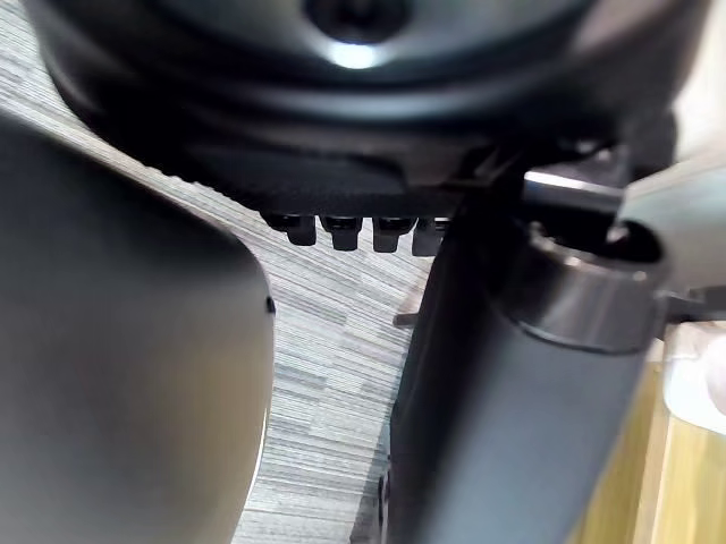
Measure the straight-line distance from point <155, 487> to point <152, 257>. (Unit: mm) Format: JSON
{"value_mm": 65}
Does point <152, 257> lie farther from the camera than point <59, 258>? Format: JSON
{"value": true}
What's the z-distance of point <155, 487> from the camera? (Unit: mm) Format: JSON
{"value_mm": 91}
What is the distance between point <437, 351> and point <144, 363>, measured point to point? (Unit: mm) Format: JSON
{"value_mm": 87}
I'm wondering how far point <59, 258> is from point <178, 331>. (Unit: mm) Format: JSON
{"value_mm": 40}
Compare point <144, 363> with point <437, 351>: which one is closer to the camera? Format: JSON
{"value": "point <437, 351>"}
